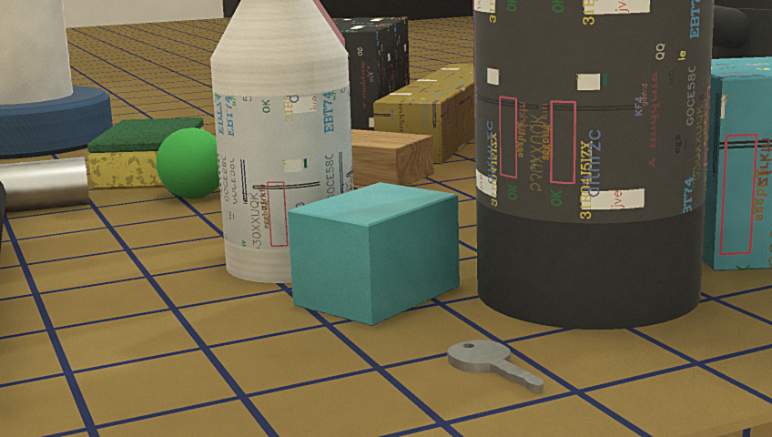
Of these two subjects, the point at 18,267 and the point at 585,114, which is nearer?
the point at 585,114

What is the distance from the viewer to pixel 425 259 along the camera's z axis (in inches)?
16.31

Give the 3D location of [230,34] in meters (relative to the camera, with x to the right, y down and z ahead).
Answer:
(-0.064, -0.076, 0.437)

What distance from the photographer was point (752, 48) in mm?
585

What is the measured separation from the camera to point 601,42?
0.36 meters

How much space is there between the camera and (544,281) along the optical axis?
0.39 m

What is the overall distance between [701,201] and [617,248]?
4.2 cm

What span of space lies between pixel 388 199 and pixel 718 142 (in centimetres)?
13.7

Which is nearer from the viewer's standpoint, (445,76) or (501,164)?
(501,164)

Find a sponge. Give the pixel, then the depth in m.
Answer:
(132, 152), 0.626 m

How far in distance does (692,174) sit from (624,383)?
0.291ft

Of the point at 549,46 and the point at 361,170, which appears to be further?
the point at 361,170

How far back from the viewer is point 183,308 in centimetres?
42.2

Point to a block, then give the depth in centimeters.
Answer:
[374, 251], 38.9 centimeters

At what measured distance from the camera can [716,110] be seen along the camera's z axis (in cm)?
43.0

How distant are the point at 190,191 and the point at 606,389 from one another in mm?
319

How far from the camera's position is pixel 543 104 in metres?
0.37

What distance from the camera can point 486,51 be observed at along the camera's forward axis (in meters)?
0.39

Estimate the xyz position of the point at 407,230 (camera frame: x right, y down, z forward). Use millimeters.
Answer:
(8, 5, 403)
